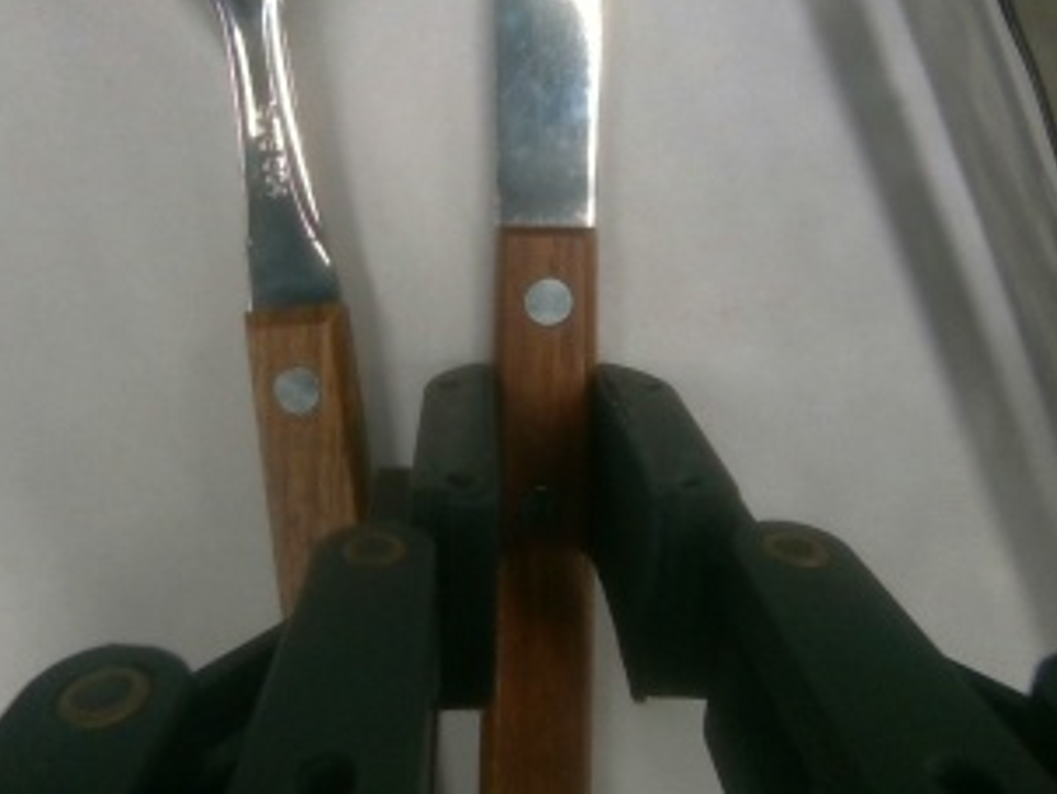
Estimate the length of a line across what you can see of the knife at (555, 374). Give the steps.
Physical size ≈ 1.0 cm
Edges: (498, 373), (589, 375)
Size in the image = √((589 − 498)² + (375 − 373)²) = 91 px
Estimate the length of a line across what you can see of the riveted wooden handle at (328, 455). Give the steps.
Physical size ≈ 1.4 cm
Edges: (262, 464), (366, 451)
Size in the image = √((366 − 262)² + (464 − 451)²) = 105 px
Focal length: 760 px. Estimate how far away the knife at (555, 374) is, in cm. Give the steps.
Depth = focal length × physical size / size in the image = 760 × 1.0 / 91 = 8.4 cm
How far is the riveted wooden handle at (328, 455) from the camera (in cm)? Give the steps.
Depth = focal length × physical size / size in the image = 760 × 1.4 / 105 = 10.1 cm
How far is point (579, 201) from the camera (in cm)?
9.1
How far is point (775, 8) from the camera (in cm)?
10.3
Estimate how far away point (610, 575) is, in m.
0.081
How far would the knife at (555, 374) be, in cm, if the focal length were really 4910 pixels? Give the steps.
Depth = focal length × physical size / size in the image = 4910 × 1.0 / 91 = 54.0 cm
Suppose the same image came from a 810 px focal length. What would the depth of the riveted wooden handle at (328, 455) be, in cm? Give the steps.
Depth = focal length × physical size / size in the image = 810 × 1.4 / 105 = 10.8 cm
